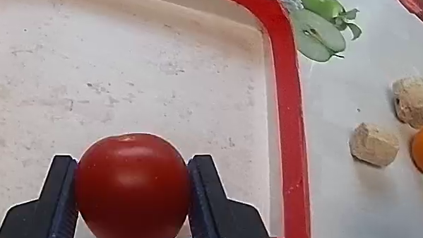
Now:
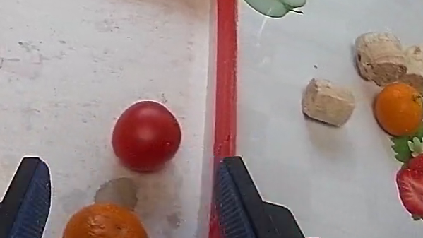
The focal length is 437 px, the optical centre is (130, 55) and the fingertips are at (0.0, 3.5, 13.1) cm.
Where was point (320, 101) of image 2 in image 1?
[371, 144]
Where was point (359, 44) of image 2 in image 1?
[397, 88]
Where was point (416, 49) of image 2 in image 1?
out of view
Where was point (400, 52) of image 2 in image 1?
out of view
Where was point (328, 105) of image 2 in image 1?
[377, 148]
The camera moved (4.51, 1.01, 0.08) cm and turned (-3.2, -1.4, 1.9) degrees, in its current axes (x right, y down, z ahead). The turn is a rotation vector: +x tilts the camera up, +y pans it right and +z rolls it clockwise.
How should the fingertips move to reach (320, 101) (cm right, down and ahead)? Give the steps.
Match in image 1: (371, 144)
Lens distortion: too large to triangulate
Depth ≈ 23.4 cm
Right of the camera ≈ 11.0 cm
Down from the camera ≈ 2.6 cm
Offset = (right, down, depth) − fingertips = (11.0, 2.6, 23.4) − (0.0, 3.5, 13.1) = (11.0, -0.9, 10.3) cm
Between the fingers? no
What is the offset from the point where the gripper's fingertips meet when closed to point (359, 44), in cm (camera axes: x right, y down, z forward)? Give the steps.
Match in image 1: (397, 88)
Lens distortion: too large to triangulate
Depth ≈ 27.3 cm
Right of the camera ≈ 15.9 cm
Down from the camera ≈ -0.8 cm
Offset = (right, down, depth) − fingertips = (15.9, -0.8, 27.3) − (0.0, 3.5, 13.1) = (15.9, -4.3, 14.2) cm
Between the fingers? no
